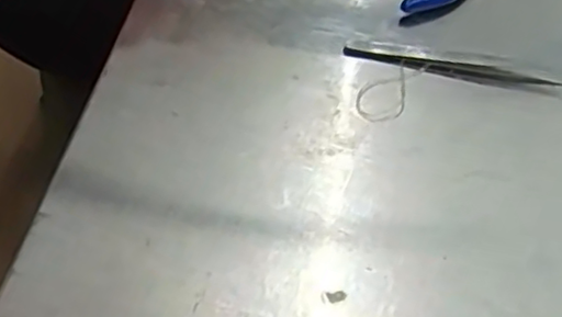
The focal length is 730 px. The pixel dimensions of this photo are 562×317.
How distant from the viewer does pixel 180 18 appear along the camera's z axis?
0.45 m

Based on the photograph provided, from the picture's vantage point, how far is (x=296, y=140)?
378 mm

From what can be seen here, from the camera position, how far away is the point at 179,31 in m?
0.43

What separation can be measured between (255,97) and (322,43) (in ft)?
0.21

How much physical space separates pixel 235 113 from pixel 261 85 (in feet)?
0.09

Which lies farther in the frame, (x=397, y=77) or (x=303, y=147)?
(x=397, y=77)

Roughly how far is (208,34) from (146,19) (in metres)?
0.04

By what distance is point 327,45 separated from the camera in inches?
17.03

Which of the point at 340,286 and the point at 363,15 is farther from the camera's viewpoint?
the point at 363,15

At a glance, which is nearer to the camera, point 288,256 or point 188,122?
point 288,256

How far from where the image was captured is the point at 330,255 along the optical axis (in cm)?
33.5

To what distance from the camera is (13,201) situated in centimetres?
124.2

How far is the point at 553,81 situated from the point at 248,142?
180 millimetres

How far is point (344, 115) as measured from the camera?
0.39 meters

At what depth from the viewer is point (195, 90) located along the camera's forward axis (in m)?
0.40

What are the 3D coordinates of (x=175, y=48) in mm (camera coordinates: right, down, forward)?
(-61, -63, 416)

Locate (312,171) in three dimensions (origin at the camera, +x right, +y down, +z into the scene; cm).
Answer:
(1.6, 0.7, 36.8)

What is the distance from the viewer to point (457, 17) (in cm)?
46.4

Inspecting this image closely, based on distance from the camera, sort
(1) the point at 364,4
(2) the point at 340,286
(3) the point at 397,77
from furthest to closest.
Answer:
1. (1) the point at 364,4
2. (3) the point at 397,77
3. (2) the point at 340,286

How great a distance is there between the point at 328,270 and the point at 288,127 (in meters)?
0.09

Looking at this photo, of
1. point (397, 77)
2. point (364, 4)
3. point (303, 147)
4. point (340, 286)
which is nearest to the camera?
point (340, 286)

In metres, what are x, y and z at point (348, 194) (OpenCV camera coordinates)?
(0.033, 0.018, 0.361)

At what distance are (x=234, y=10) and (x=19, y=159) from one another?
913mm
